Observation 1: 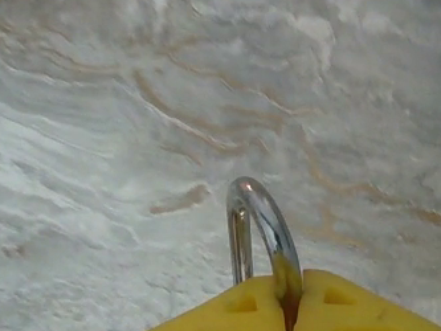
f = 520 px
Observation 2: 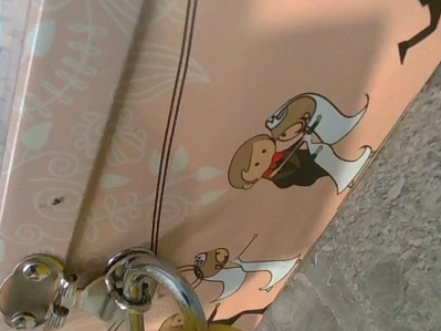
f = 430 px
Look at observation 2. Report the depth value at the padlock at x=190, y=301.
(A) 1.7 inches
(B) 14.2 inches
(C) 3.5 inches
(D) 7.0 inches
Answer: (C) 3.5 inches
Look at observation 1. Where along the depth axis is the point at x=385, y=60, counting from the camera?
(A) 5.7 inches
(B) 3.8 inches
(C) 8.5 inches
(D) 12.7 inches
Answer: (A) 5.7 inches
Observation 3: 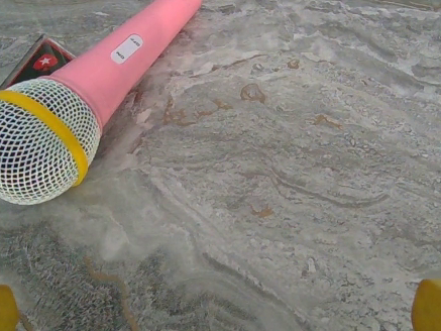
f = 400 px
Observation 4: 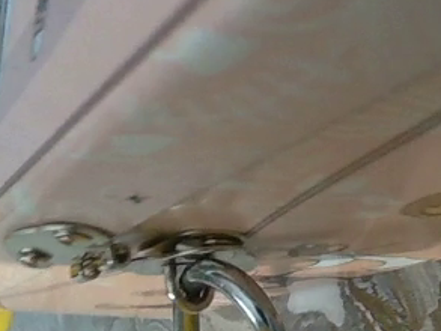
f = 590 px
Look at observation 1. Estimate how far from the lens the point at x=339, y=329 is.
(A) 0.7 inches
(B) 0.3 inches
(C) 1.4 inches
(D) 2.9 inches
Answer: (D) 2.9 inches
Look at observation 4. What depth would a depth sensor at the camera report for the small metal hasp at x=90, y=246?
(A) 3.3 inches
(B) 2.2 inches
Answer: (A) 3.3 inches
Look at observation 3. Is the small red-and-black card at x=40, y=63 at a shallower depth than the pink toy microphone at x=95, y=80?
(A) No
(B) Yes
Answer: (A) No
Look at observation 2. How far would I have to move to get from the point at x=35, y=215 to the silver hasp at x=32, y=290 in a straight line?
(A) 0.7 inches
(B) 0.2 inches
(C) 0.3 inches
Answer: (A) 0.7 inches
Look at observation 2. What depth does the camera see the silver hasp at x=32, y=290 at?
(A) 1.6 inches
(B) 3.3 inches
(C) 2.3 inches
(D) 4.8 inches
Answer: (B) 3.3 inches
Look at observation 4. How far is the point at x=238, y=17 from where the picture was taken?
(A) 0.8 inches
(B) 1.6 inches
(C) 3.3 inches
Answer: (B) 1.6 inches
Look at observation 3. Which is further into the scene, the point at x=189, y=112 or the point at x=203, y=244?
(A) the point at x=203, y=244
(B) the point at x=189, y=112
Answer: (B) the point at x=189, y=112
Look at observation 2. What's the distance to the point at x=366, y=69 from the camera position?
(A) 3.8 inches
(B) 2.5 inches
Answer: (A) 3.8 inches
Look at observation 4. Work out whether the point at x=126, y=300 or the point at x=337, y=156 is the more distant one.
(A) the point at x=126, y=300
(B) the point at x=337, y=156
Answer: (A) the point at x=126, y=300
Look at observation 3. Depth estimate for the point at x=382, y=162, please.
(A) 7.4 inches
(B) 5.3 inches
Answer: (A) 7.4 inches
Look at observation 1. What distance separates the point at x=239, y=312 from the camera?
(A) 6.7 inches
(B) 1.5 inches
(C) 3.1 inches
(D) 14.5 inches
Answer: (C) 3.1 inches
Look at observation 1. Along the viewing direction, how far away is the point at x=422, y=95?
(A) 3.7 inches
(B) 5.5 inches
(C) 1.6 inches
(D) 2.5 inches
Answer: (B) 5.5 inches
